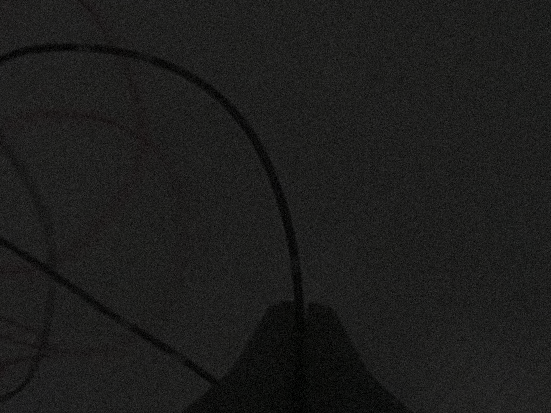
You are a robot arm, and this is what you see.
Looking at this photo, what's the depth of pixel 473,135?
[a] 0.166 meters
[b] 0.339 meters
[b] 0.339 meters
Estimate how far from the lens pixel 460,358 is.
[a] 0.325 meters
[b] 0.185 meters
[a] 0.325 meters
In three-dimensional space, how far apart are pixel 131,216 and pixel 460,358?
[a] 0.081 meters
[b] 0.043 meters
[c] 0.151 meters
[c] 0.151 meters
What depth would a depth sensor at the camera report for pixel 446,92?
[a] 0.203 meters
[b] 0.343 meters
[b] 0.343 meters
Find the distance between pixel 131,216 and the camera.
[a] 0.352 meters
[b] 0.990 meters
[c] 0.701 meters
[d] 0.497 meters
[a] 0.352 meters
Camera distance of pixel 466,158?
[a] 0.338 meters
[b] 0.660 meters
[a] 0.338 meters
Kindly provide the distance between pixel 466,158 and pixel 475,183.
0.011 meters
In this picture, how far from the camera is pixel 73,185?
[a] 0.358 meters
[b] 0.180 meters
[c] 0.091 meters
[a] 0.358 meters
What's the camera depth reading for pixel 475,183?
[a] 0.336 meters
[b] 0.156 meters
[a] 0.336 meters
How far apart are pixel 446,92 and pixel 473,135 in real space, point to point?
0.022 meters
